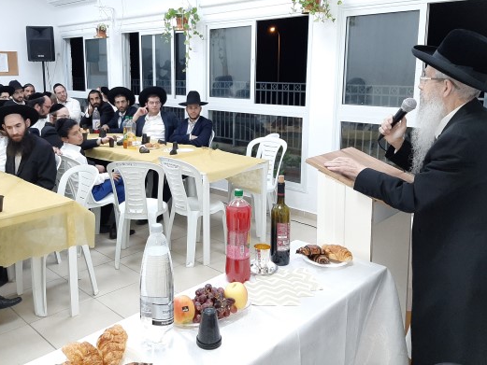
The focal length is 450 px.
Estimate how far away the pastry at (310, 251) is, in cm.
178.9
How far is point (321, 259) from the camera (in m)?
1.72
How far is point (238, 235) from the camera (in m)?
1.54
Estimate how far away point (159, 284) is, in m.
1.17
